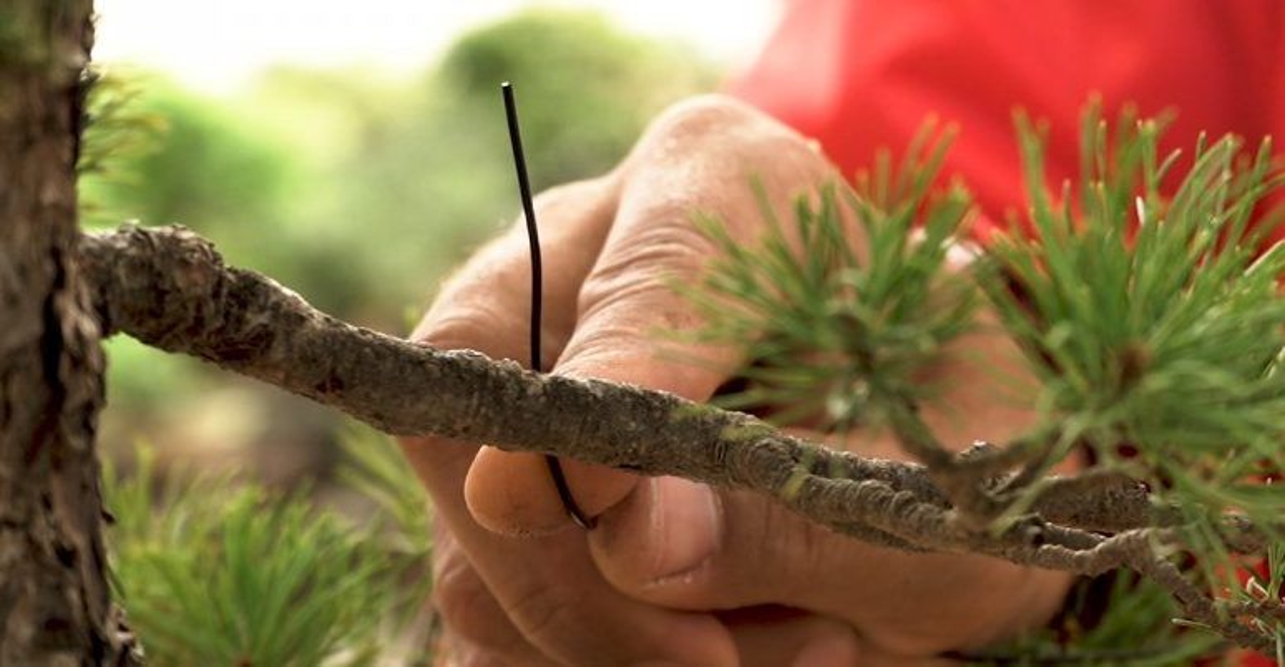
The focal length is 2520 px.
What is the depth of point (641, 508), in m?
0.489
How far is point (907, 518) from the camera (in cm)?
36.7
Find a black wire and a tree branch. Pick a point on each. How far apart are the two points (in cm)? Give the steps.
Black wire: pixel (537, 294), depth ≈ 43.7 cm
Tree branch: pixel (586, 408), depth ≈ 38.5 cm
Gap in the image plane ≈ 2.1 cm
Depth gap = 43.7 - 38.5 = 5.2 cm
Straight-line distance = √(gap in the image plane² + depth gap²) = √(2.1² + 5.2²) = 5.6 cm
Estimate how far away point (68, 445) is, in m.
0.349
